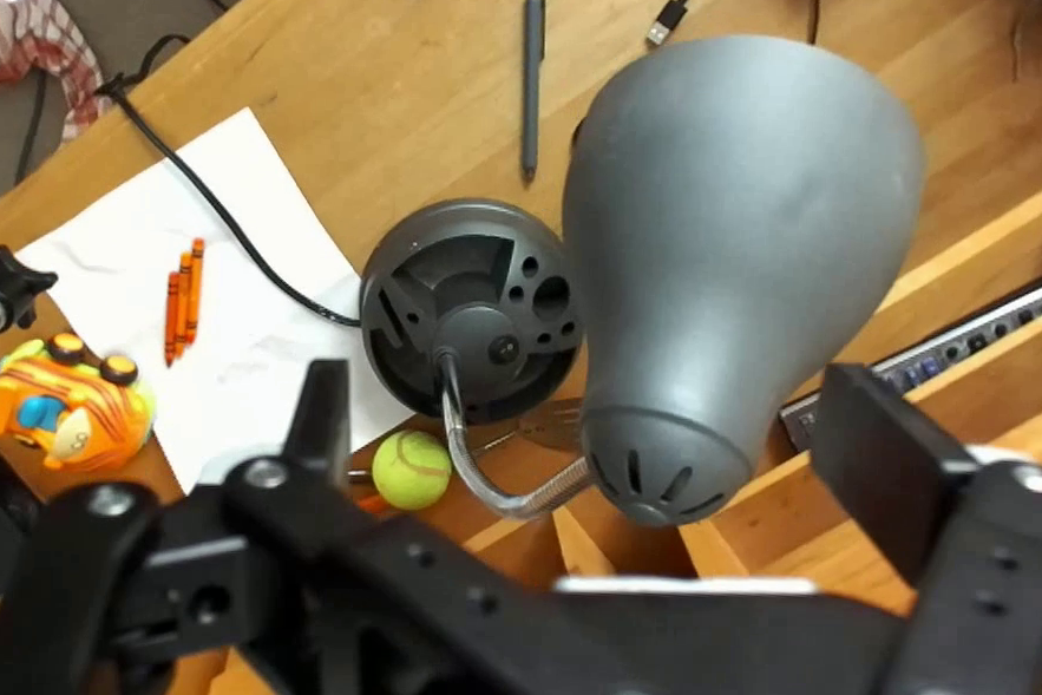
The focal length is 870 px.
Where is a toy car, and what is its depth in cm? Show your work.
Pixel: (71, 406)
Endpoints: (44, 464), (91, 359)
Apparent span = √((91 − 44)² + (464 − 359)²) = 115 px
True span ≈ 8.7 cm
Distance from the camera = focal length × true span / apparent span = 870 × 8.7 / 115 = 65.8 cm
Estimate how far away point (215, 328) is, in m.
0.678
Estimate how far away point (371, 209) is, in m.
0.648
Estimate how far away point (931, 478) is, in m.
0.125
